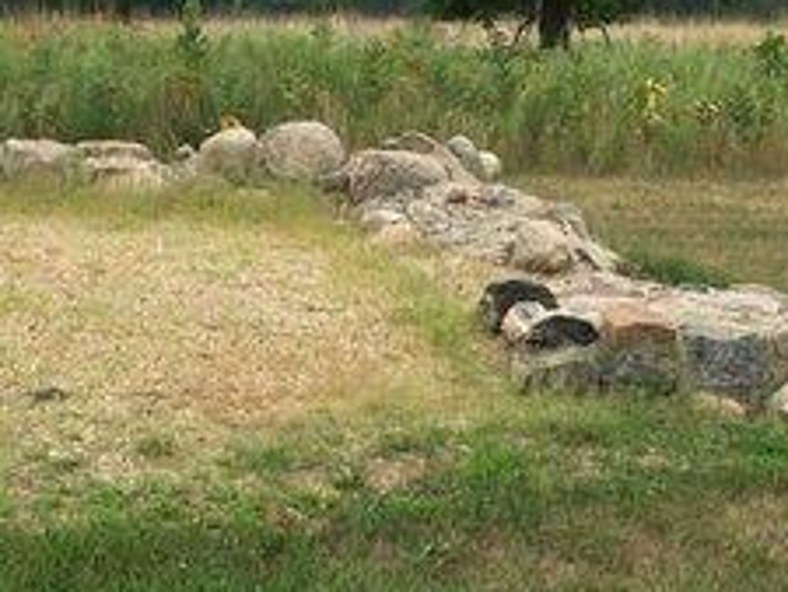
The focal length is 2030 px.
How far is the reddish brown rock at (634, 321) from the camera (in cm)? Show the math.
Edge pixels: (603, 326), (672, 326)
True span ≈ 22.5 cm
Span in pixels = 672 - 603 = 69 px
Depth = focal length × true span / span in pixels = 2030 × 22.5 / 69 = 662.0 cm
